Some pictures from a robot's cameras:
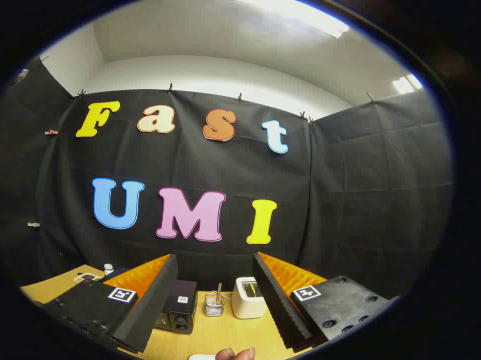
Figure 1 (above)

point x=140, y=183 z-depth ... 78.6 centimetres.
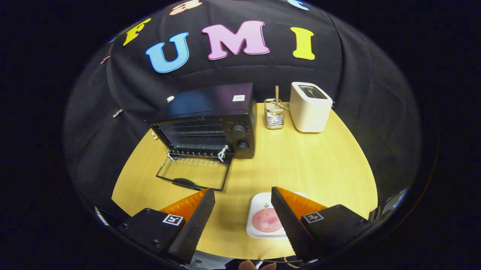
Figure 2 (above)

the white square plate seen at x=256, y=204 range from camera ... 26.6 centimetres.
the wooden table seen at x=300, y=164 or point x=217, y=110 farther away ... The wooden table seen at x=300, y=164.
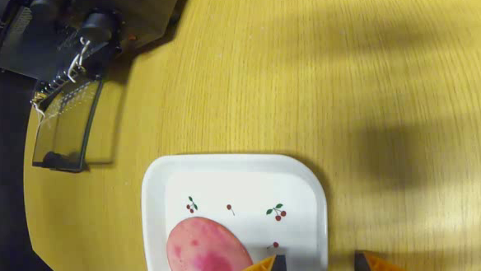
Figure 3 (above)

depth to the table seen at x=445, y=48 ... 12.4 centimetres.
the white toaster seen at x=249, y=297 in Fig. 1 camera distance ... 45.0 centimetres.
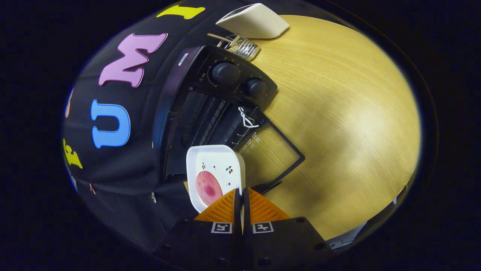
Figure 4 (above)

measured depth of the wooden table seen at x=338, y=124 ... 16.9 centimetres.
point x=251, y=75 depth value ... 16.5 centimetres.
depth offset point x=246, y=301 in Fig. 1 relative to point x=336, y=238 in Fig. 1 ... -41.3 centimetres.
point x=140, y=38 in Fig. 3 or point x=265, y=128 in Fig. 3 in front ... Point x=265, y=128 in Fig. 3.
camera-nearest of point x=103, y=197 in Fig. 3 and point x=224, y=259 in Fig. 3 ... Point x=224, y=259 in Fig. 3.
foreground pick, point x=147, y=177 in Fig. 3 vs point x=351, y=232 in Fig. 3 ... Point x=351, y=232 in Fig. 3.
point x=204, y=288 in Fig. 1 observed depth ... 75.6 centimetres.
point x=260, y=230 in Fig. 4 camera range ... 5.7 centimetres.
